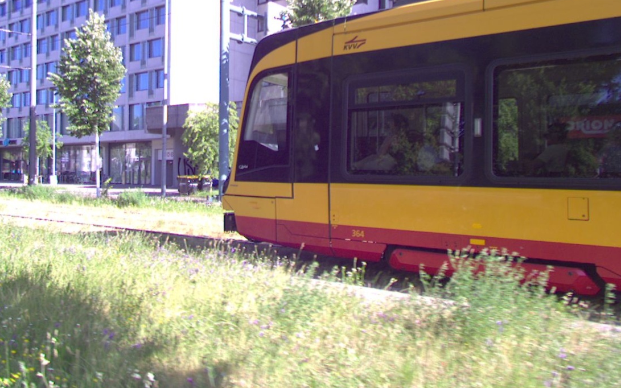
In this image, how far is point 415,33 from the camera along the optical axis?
671cm

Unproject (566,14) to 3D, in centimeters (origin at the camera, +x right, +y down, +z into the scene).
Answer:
(249, -174, 596)

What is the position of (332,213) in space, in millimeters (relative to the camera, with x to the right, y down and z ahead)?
(257, 227, 7299)

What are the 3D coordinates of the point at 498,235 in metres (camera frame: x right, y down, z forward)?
(1.91, 0.40, 6.30)

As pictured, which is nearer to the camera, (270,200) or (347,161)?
(347,161)

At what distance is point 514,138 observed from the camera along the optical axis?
21.0 feet

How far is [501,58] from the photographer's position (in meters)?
6.25

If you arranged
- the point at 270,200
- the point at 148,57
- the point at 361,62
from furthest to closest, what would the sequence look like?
1. the point at 148,57
2. the point at 270,200
3. the point at 361,62

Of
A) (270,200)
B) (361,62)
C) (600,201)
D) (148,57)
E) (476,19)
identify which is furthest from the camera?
(148,57)

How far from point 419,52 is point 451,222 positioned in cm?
190

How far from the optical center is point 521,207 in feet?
20.3

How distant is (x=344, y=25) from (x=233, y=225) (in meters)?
3.13

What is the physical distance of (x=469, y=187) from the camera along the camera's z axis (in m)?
6.41

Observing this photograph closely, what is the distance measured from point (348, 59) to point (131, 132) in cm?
4689

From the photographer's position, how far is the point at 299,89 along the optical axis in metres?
7.67

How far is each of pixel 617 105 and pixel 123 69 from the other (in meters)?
19.9

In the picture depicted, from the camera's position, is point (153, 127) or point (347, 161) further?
point (153, 127)

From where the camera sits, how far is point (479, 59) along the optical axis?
635 cm

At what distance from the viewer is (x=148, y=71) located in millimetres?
49416

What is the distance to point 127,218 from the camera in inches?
555

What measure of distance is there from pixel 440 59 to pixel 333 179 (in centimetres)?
190

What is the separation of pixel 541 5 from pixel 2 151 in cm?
7490

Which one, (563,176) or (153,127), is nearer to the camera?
(563,176)
